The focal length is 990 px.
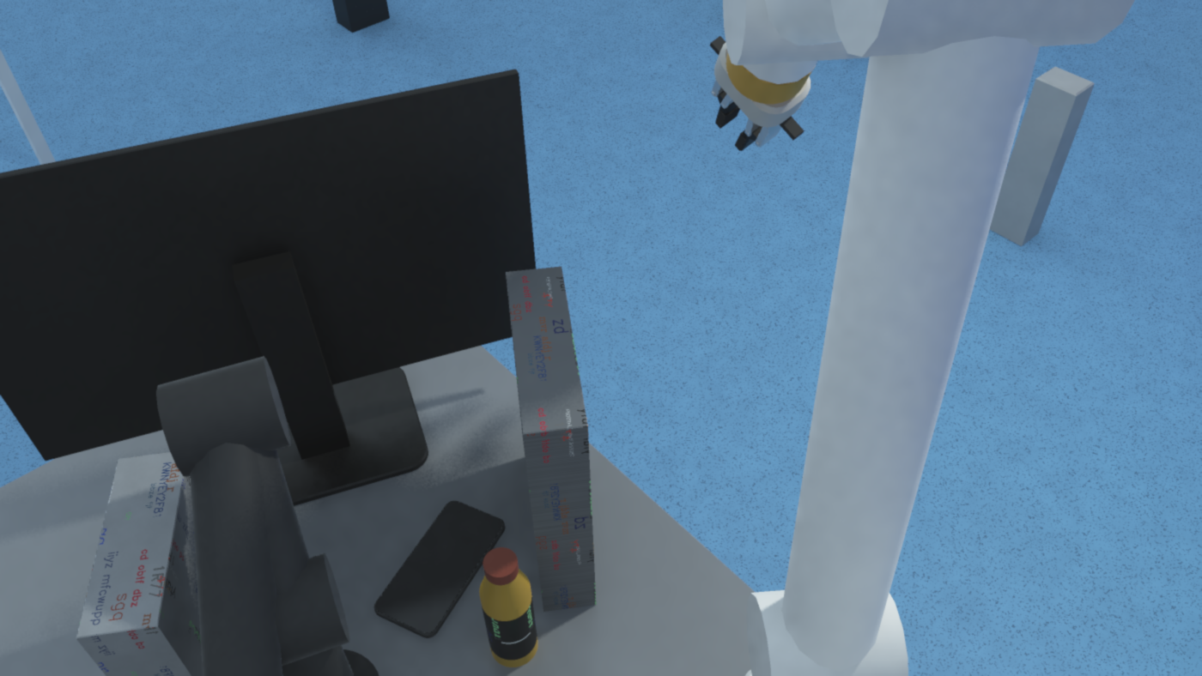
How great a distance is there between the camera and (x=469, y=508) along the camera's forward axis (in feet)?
3.51

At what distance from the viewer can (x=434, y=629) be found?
3.178 feet

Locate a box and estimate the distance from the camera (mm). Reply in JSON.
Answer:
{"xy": [144, 576], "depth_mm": 779}

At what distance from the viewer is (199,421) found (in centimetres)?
73.6

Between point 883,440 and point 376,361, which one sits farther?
point 376,361

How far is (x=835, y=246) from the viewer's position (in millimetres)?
2669

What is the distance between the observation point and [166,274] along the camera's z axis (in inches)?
36.52

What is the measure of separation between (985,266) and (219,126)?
7.655 feet

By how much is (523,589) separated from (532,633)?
0.07 m

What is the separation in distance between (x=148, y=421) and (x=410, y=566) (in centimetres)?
31.5

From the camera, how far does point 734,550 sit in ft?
6.58

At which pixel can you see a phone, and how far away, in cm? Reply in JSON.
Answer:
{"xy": [440, 569], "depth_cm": 101.6}

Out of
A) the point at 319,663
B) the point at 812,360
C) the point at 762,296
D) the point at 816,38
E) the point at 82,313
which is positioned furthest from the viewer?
the point at 762,296

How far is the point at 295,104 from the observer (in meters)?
3.23

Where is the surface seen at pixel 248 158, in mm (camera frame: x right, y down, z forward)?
(-312, -159, 877)

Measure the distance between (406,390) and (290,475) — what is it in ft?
0.55

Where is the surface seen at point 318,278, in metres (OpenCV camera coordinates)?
(-0.282, -0.060, 0.990)

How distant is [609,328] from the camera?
246.6 centimetres

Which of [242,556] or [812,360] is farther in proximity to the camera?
[812,360]
